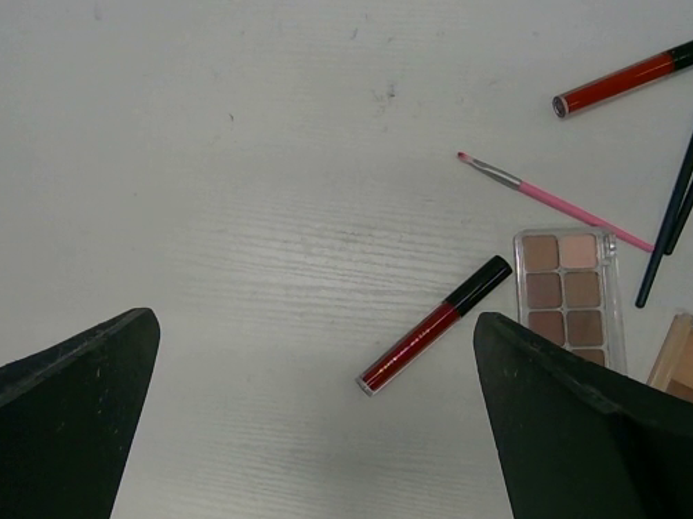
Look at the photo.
if the hand moves 30 centimeters straight ahead, does it still fall short of the pink brush at (493, 171)
Answer yes or no.
Answer: no
find the forward offset of the red lip tube at (496, 271) from the fingertips along the gripper's axis
Measure in centimeters.
Answer: 9.8 centimeters
How far forward, along the gripper's axis, is the eyeshadow palette at (566, 265) from the tips of the jaws, in centimeters?
Answer: 10.3 centimeters
Relative to the gripper, how far over to the left or right is the eyeshadow palette at (566, 265), in centimeters?
Answer: right: 13.1 centimeters
Relative to the gripper, how far over to the left or right is the pink brush at (493, 171), in centimeters?
Answer: right: 9.4 centimeters
What lateral correction lines the TCP up with the red lip tube at (496, 271), in centimeters?
Answer: right: 9.1 centimeters
